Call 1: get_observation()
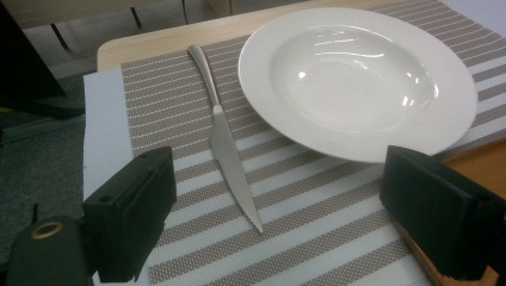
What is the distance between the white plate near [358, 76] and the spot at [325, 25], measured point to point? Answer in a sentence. My estimate is 7.1 cm.
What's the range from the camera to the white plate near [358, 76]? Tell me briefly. Somewhere near 27.2 cm.
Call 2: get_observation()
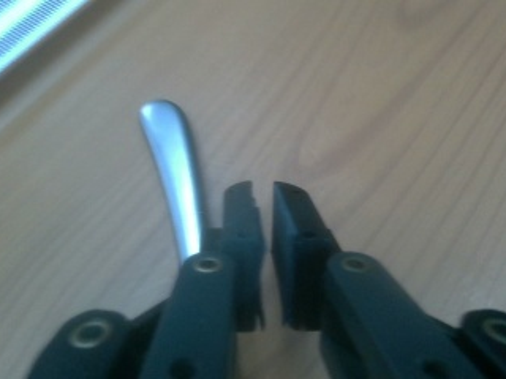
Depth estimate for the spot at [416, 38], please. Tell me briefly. Close to 16.8 cm.
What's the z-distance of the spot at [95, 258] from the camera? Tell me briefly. Estimated at 12.1 cm.
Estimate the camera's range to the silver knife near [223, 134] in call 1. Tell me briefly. 23.4 cm, roughly.
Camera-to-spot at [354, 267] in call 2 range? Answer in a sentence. The depth is 7.4 cm.
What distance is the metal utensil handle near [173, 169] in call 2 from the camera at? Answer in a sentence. I'd say 13.0 cm.
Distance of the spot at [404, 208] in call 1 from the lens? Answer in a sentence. The camera is 8.7 cm from the spot at [404, 208] in call 1.
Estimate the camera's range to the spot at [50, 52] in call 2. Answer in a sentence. The spot at [50, 52] in call 2 sits about 14.7 cm away.
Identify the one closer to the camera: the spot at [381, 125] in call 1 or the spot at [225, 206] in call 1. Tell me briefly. The spot at [225, 206] in call 1.
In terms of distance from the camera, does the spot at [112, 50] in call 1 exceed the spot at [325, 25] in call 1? yes
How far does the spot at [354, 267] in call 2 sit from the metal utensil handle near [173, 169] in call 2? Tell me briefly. Estimated: 8.1 cm.
